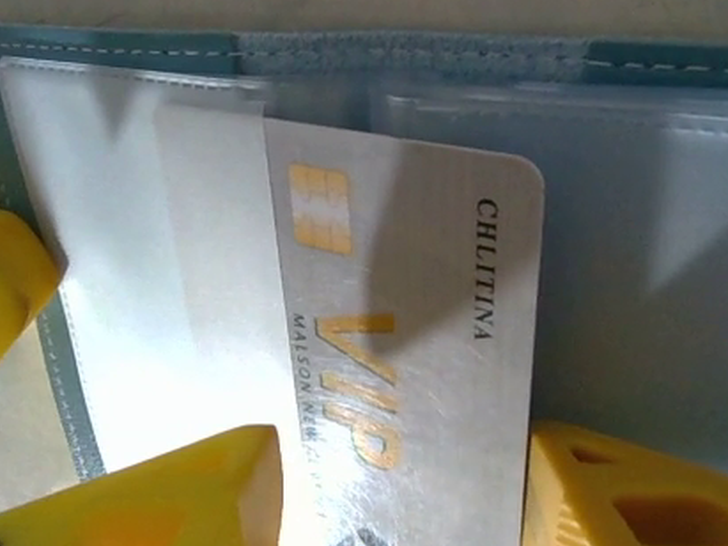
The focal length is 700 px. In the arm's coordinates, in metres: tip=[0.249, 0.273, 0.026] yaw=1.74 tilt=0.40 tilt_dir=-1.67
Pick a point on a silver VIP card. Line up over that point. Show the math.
Silver VIP card: at (411, 284)
Spot straight below the gripper: (401, 453)
Gap right in the image ≈ 0.002 m
Gap up in the image ≈ 0.027 m
Image right, in the arm's axes = (cos(yaw), sin(yaw)) = (cos(1.74), sin(1.74)) = (-0.168, 0.986)
Image up, in the arm's axes = (-sin(yaw), cos(yaw)) = (-0.986, -0.168)
Move = gap right · image right + gap up · image up = 0.002 · (-0.168, 0.986) + 0.027 · (-0.986, -0.168) = (-0.027, -0.003) m
Goal = tip + move = (0.249, 0.273) + (-0.027, -0.003) = (0.222, 0.270) m
Length of the move = √((-0.027)² + (-0.003)²) = 0.027 m
Lined up to begin with (within 0.02 m)? 0.027 ≥ 0.02, so no
